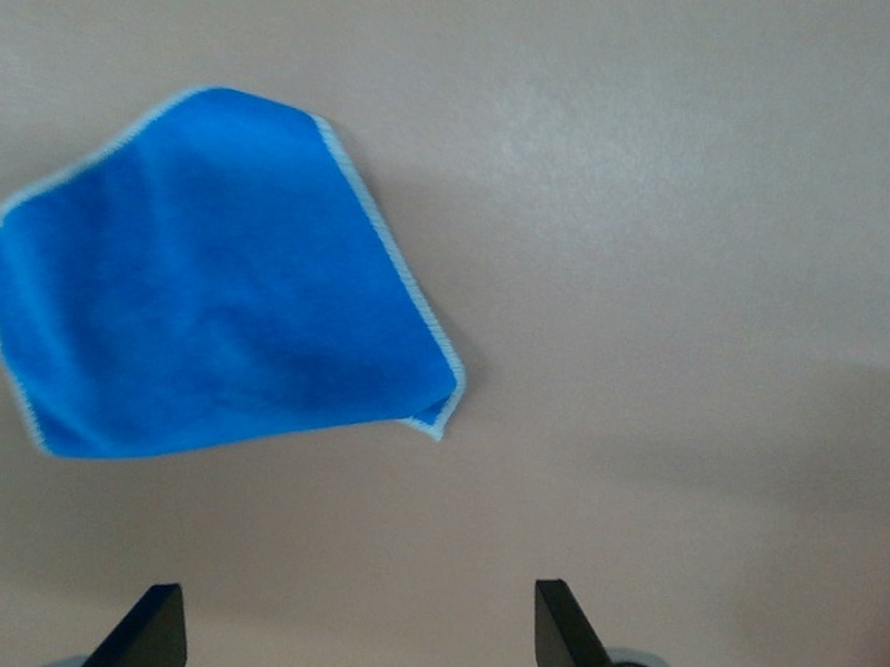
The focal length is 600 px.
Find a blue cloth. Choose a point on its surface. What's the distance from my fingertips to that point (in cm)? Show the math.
Where the fingertips would meet: pixel (361, 589), depth ~ 16.4 cm
Blue cloth: pixel (204, 285), depth ~ 31.8 cm
Forward = object depth - fingertip depth = 31.8 - 16.4 = 15.4 cm
Right of the fingertips ~ -9.5 cm
Down from the fingertips ~ -10.6 cm
Straight-line distance = sqrt(forward**2 + right**2 + down**2) = sqrt(15.4**2 + (-9.5)**2 + (-10.6)**2) = 21.0 cm
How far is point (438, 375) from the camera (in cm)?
32.4
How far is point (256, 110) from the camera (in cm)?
29.1
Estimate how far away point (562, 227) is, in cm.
30.2
